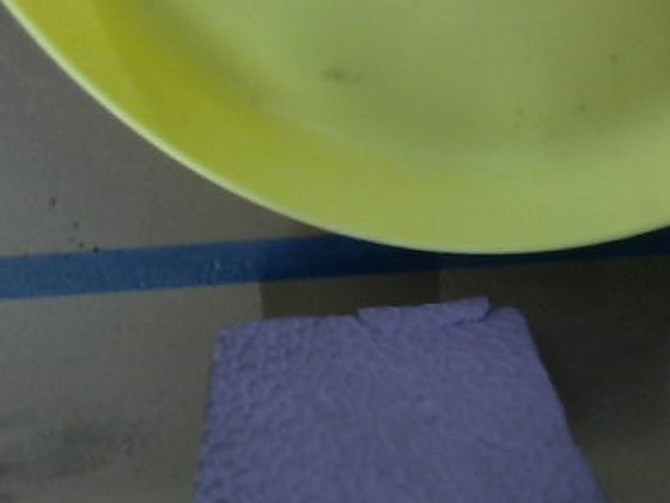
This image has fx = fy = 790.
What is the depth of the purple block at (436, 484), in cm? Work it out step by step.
True size ≈ 5.6 cm
Edge pixels: (196, 484), (596, 484)
Apparent size = 596 - 196 = 400 px
Distance = focal length × true size / apparent size = 790 × 5.6 / 400 = 11.1 cm
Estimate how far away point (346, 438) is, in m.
0.116
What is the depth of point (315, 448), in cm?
11.5
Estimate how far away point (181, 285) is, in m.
0.167
